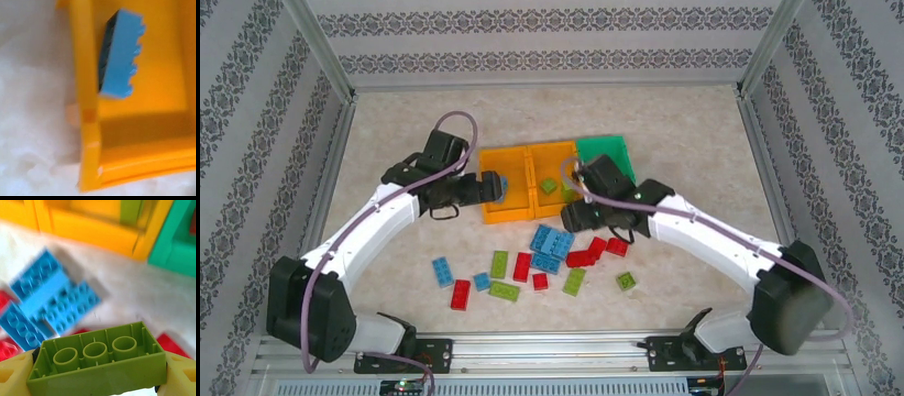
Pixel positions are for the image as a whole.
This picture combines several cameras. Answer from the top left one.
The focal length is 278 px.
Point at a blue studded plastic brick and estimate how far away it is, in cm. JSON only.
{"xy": [121, 55], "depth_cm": 20.0}
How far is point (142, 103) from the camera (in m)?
0.239
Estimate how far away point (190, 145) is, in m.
0.214
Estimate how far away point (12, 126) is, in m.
0.212
